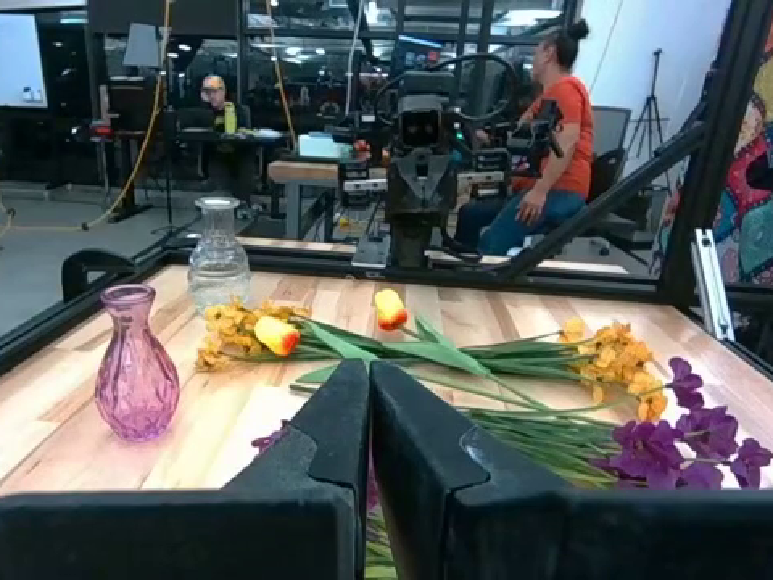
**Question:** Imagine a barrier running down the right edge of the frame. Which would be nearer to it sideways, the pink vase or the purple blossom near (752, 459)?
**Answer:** The purple blossom

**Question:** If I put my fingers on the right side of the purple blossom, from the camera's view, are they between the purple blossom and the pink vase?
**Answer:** No

